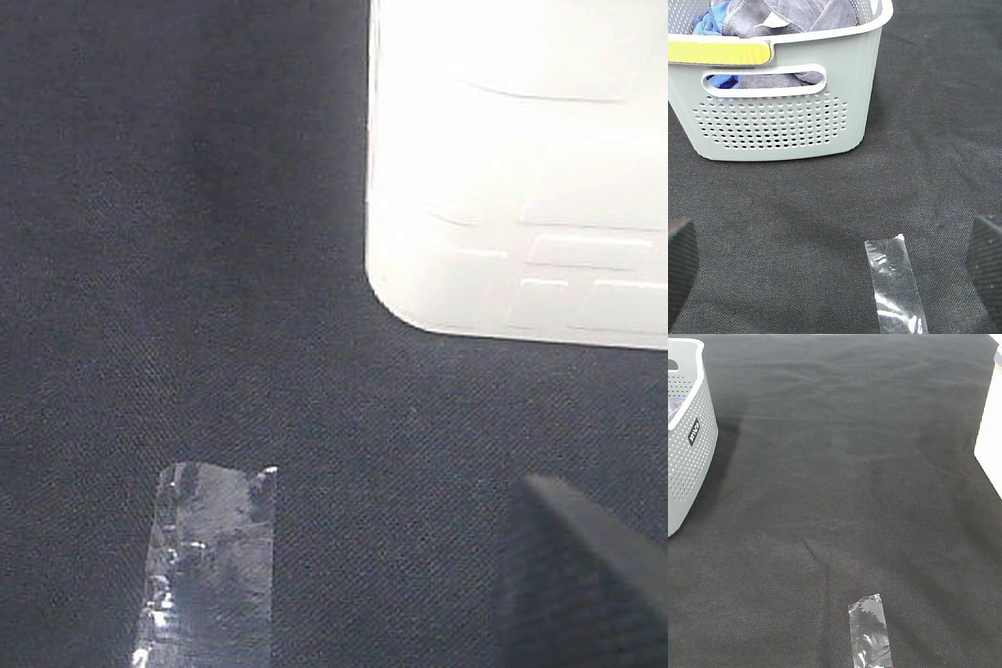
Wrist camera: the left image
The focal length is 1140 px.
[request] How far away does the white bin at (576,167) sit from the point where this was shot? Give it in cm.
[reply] Estimated at 28.7 cm.
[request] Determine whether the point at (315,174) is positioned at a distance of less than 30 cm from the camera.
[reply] No.
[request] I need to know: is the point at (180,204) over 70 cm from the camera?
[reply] No.
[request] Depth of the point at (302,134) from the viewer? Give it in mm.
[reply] The camera is 417 mm from the point at (302,134).
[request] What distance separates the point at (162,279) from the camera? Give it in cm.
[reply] The point at (162,279) sits about 37.7 cm away.
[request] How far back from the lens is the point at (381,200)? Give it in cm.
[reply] 33.6 cm or so.
